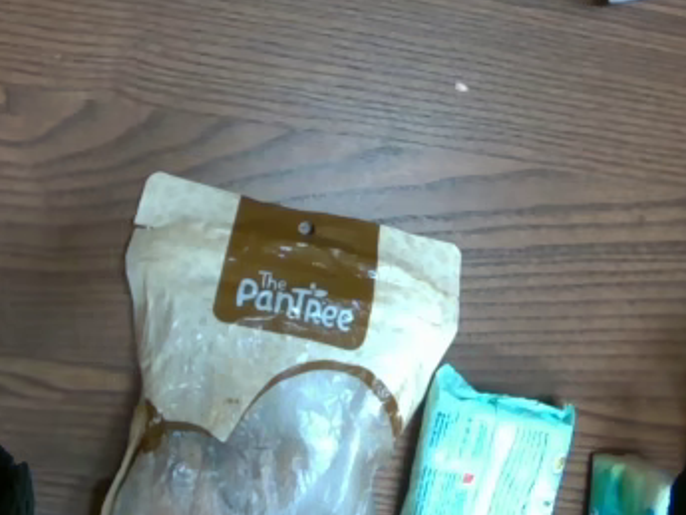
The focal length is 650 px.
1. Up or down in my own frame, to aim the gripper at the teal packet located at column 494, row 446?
down
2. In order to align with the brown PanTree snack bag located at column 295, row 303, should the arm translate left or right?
left
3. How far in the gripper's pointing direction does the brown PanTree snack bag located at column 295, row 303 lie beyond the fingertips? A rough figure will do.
0.18 m
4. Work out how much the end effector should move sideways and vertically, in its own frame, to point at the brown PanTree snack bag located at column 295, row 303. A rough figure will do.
left by 0.02 m; down by 0.07 m
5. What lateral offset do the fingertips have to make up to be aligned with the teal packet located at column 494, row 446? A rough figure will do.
right by 0.08 m
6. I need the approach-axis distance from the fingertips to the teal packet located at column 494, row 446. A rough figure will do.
0.16 m
